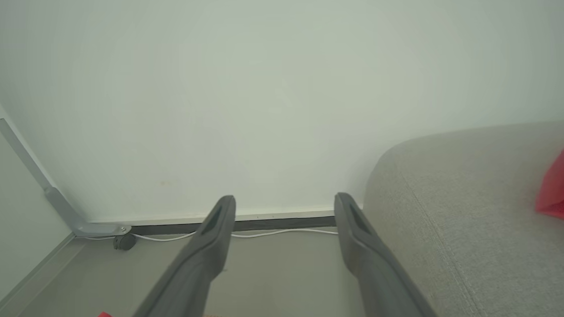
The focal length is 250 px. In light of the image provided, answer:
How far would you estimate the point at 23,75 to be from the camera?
2.016 ft

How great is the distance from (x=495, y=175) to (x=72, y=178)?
1.052 meters

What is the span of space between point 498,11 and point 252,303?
2.621 feet

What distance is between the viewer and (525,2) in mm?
449

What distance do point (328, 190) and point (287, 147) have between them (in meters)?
0.179

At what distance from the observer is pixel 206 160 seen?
694 millimetres

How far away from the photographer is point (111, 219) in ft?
2.787

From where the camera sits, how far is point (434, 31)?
493 mm

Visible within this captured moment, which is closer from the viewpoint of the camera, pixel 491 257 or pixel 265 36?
pixel 491 257

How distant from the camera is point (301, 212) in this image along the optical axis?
0.747 m

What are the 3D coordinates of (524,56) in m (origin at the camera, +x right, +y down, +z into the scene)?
(0.490, -0.207, 0.492)

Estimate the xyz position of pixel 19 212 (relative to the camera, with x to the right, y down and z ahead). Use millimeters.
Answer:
(-762, 154, 665)

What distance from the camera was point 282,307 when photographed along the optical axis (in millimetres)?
548

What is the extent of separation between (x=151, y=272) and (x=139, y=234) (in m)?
0.200

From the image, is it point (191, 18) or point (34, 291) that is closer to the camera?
point (191, 18)

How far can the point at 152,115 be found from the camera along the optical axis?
2.108ft

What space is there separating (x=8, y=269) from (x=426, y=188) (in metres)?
1.027

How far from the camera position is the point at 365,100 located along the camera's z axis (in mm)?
574

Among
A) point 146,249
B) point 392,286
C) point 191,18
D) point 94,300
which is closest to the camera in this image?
point 392,286

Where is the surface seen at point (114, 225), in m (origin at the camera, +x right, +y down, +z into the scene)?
(-0.584, 0.233, 0.824)

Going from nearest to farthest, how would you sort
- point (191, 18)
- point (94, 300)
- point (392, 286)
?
point (392, 286)
point (191, 18)
point (94, 300)

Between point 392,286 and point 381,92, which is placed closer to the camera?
point 392,286

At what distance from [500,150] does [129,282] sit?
90.0 cm
